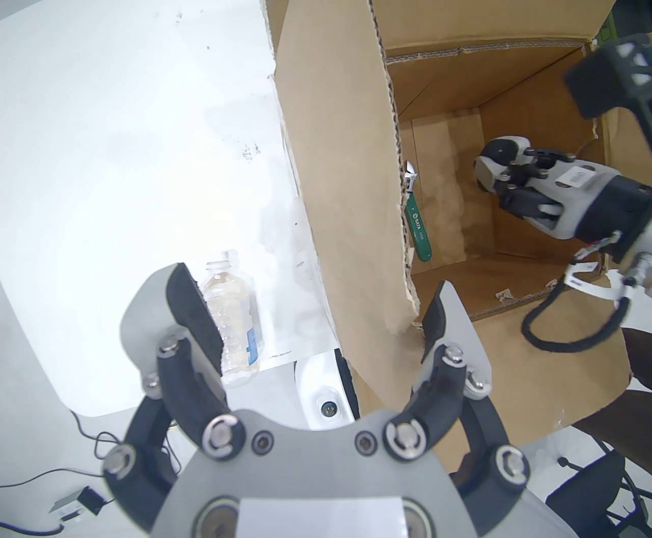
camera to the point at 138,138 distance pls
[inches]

12.2 in

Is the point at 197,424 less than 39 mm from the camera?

no

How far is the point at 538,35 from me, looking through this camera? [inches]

7.4 in

